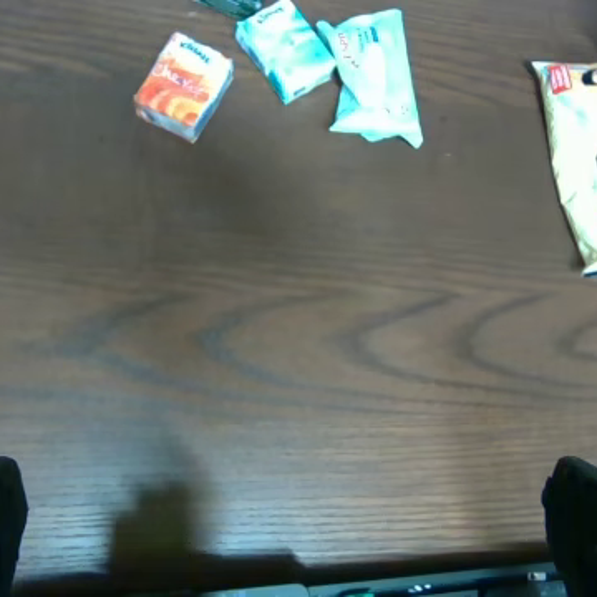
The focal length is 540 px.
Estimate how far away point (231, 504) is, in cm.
38.7
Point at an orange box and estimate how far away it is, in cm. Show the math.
Pixel: (193, 73)
Edge pixels: (160, 127), (208, 47)
Apparent span = √((208 - 160)² + (127 - 47)²) = 93 px
Physical span ≈ 7.5 cm
Depth = focal length × physical span / apparent span = 540 × 7.5 / 93 = 43.5 cm
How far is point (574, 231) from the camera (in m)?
0.483
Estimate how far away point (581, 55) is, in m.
0.532
